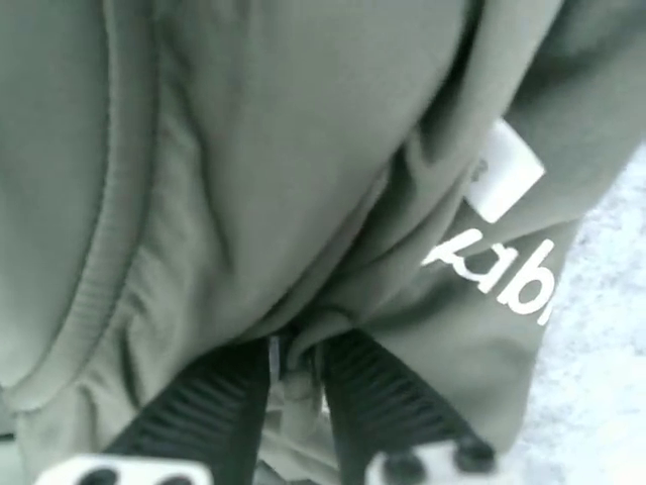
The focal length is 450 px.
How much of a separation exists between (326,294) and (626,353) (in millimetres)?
101

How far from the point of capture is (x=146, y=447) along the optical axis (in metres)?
0.081

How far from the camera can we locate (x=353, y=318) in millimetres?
115

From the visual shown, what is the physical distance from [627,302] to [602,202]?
0.119 ft

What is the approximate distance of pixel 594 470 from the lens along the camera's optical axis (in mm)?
170

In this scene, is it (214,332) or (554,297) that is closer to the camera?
(214,332)

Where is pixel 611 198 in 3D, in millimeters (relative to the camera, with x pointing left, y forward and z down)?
(-74, 117, -11)

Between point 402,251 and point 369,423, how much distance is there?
1.52 inches

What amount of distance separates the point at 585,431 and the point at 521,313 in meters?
0.071

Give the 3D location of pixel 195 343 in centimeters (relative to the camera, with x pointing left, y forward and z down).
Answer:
(2.9, 10.3, 2.3)

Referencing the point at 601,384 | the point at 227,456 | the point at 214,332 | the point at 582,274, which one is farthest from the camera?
the point at 601,384

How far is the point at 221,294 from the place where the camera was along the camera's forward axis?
0.324 ft

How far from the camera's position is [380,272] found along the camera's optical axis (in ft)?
0.356

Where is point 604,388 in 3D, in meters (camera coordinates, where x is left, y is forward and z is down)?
(-0.093, 0.150, 0.047)

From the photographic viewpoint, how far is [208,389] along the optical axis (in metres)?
0.096

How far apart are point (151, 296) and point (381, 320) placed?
58 mm

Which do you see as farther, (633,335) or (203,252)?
(633,335)

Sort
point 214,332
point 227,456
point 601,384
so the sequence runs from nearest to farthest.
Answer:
point 227,456
point 214,332
point 601,384

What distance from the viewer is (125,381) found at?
0.113 m

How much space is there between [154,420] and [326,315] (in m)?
0.045

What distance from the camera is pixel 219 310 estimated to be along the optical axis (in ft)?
0.329

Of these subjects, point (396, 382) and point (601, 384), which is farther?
point (601, 384)

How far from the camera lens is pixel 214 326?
0.102 meters
